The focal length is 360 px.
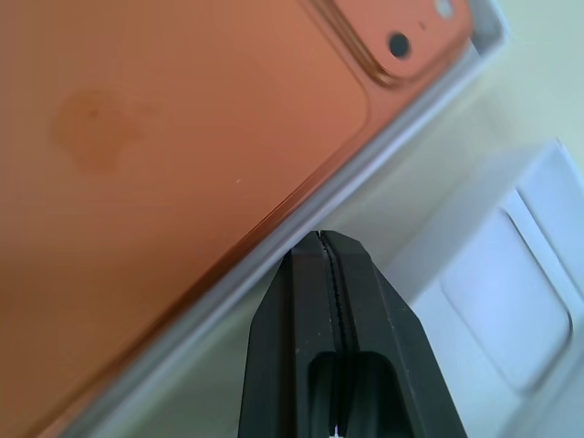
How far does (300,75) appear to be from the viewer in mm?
83

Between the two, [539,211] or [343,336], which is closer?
[343,336]

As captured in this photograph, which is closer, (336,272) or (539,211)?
(336,272)

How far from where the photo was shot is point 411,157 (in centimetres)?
11.2

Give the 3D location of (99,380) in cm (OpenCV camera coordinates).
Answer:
(-3.8, 3.3, 7.2)

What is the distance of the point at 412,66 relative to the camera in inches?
3.55

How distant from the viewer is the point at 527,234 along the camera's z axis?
0.116 metres

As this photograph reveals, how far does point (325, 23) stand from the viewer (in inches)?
3.33

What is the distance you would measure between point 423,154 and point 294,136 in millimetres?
53

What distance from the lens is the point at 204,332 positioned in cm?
7.8

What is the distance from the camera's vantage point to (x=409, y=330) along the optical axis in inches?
2.48

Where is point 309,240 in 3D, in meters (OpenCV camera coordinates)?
(0.005, 0.005, 0.078)

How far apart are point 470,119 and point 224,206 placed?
0.300 feet

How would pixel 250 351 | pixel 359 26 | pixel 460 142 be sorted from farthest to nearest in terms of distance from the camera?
1. pixel 460 142
2. pixel 359 26
3. pixel 250 351

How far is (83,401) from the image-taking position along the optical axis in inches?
2.79

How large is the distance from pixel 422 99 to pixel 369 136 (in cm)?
1.9

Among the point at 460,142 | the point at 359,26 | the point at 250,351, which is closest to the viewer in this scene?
the point at 250,351

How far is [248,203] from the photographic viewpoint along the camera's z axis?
7.9 cm

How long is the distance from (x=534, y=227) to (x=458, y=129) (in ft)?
0.133

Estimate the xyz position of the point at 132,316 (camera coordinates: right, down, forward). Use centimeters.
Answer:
(-3.2, 2.0, 7.3)

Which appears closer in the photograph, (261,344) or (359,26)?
(261,344)

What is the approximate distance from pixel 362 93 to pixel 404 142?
18 millimetres
